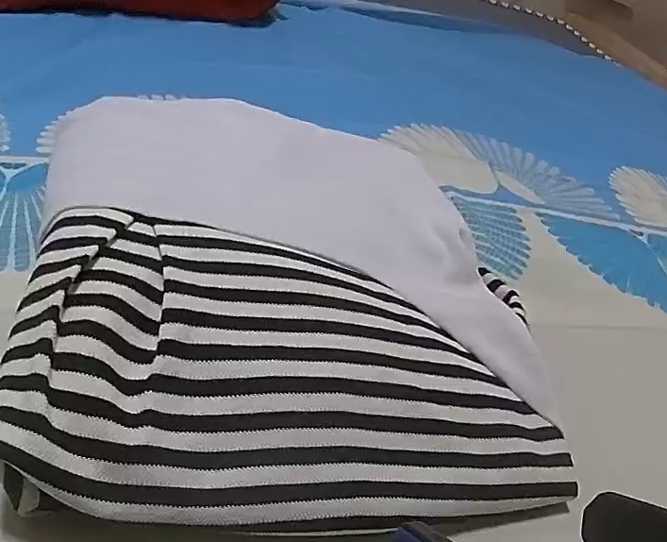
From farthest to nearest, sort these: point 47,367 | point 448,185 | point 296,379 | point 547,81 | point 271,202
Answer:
point 547,81
point 448,185
point 271,202
point 296,379
point 47,367

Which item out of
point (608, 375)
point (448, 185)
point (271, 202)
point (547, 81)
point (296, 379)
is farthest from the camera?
point (547, 81)

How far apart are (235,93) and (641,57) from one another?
1.013 meters

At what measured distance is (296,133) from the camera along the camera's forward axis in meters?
0.448

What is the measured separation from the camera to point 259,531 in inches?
11.10

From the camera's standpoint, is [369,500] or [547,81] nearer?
[369,500]

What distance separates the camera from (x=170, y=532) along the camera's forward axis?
0.282 m

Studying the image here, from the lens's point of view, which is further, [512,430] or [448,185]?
[448,185]

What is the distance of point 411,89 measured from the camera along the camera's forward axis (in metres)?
0.857

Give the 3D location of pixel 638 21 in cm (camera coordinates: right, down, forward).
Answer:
(77.3, -61.7, 153.2)

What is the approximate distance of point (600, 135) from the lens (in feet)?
2.990

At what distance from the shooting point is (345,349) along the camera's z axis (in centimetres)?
33.1

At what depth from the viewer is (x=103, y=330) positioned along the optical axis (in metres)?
0.283

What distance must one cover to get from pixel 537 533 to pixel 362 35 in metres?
0.834

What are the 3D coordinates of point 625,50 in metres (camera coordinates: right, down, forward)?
(0.647, -0.478, 1.366)

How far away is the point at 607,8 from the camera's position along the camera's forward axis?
1.544 m

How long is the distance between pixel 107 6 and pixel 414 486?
2.644 ft

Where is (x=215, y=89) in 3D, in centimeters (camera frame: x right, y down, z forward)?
(-11.9, -19.5, 72.1)

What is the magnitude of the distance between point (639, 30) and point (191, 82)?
1.287 m

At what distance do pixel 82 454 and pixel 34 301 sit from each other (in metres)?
0.085

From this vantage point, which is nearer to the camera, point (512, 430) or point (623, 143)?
point (512, 430)

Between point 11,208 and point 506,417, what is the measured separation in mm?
357

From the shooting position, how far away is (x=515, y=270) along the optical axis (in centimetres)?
55.5
